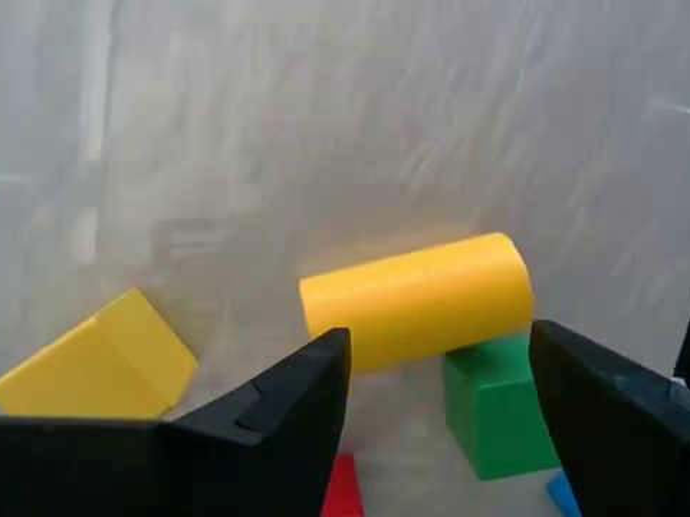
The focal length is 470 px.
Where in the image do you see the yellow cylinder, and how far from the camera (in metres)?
(417,300), 0.121 metres

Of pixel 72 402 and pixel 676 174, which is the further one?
pixel 676 174

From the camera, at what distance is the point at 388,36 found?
0.134 meters

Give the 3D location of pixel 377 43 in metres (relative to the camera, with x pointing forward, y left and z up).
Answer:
(0.134, -0.010, 0.062)

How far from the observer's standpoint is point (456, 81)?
138 millimetres

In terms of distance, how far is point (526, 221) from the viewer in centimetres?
14.9

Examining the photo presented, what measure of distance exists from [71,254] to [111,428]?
119 mm

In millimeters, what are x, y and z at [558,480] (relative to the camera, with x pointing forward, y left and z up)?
(165, -79, -83)

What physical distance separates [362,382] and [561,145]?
10.1 cm

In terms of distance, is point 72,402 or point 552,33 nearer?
point 72,402

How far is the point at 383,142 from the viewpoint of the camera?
0.459ft

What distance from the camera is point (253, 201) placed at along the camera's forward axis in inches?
5.50

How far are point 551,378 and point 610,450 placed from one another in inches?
0.83

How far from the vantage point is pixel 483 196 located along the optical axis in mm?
146

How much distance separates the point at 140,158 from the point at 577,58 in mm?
134

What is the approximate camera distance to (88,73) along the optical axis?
130 mm

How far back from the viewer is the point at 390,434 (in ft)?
0.518
